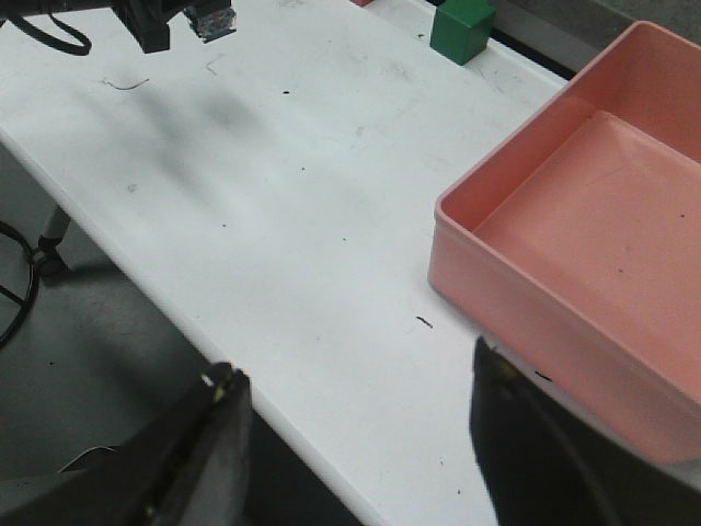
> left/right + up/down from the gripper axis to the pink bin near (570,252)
right by 189 mm, down by 97 mm
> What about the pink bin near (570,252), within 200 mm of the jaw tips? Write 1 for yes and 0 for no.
0
